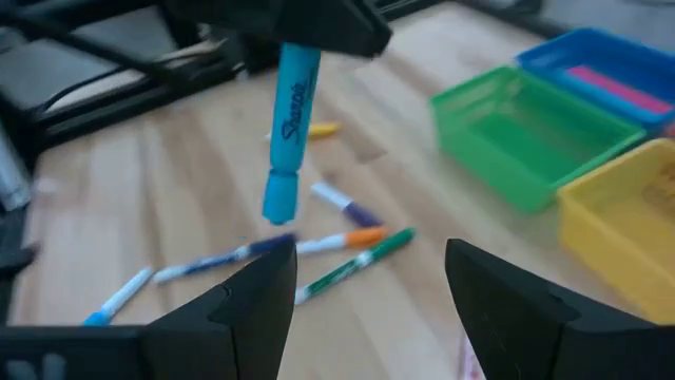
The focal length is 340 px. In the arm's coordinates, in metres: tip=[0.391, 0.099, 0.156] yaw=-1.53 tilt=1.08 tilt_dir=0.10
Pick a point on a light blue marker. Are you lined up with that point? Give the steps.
Light blue marker: pixel (287, 133)
Spot straight below the gripper: below the picture
Gap right in the picture ≈ -0.034 m
Gap up in the picture ≈ 0.065 m
Picture right, in the arm's axes = (cos(yaw), sin(yaw)) = (cos(-1.53), sin(-1.53)) = (0.041, -0.999)
Picture up, in the arm's axes = (-sin(yaw), cos(yaw)) = (0.999, 0.041)
Move = gap right × picture right + gap up × picture up = -0.034 × (0.041, -0.999) + 0.065 × (0.999, 0.041) = (0.064, 0.037) m
New position = tip + move = (0.391, 0.099) + (0.064, 0.037) = (0.455, 0.136) m
Distance to move = √(0.064² + 0.037²) = 0.074 m
Lined up (within 0.02 m)? 0.074 ≥ 0.02, so no
